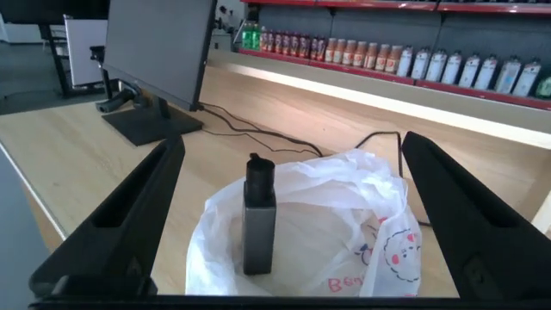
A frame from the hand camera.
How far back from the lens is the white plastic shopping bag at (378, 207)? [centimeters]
39.5 centimeters from the camera.
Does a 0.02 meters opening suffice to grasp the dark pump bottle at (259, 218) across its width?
no
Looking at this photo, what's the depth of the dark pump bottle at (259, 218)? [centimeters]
I'd estimate 29.5 centimeters.
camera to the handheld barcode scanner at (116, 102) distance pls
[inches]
Approximately 30.9 inches.
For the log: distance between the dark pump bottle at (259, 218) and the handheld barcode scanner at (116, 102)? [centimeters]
Approximately 67.8 centimeters.
